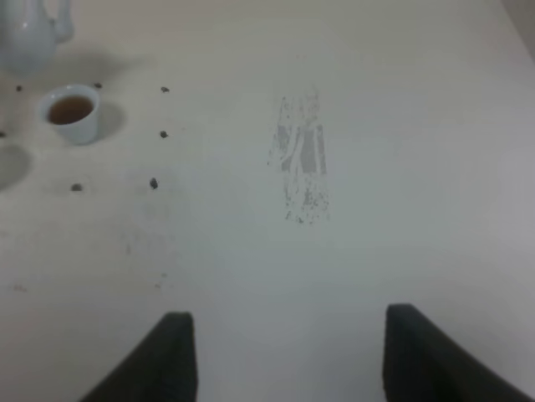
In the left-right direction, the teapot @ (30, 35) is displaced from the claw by 20.9 cm left.
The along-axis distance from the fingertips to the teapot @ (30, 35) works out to 36.8 cm.
